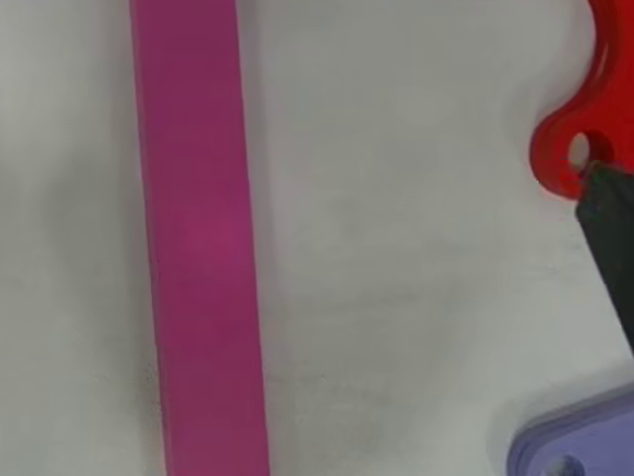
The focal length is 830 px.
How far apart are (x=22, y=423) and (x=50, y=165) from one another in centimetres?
4.6

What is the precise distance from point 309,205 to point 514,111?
0.154ft

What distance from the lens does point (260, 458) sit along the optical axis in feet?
0.496

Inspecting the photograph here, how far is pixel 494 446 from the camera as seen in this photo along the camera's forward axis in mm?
174

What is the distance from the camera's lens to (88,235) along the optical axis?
146 millimetres

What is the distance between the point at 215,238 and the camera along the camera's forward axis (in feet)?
0.478

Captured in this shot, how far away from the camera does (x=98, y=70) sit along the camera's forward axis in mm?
145

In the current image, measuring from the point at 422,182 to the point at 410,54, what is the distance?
25mm

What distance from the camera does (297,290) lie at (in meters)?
0.159

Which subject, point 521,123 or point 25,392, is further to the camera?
point 521,123

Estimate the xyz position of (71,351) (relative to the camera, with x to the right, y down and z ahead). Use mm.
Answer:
(-44, 20, 146)

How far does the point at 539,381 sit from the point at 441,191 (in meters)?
0.045

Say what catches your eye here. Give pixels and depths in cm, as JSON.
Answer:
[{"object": "purple bar", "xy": [592, 459], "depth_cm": 17.4}]

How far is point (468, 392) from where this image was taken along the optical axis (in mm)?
172

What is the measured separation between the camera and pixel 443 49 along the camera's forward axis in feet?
0.546

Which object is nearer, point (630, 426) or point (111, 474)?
point (111, 474)

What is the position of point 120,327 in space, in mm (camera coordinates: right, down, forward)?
(-36, 16, 149)
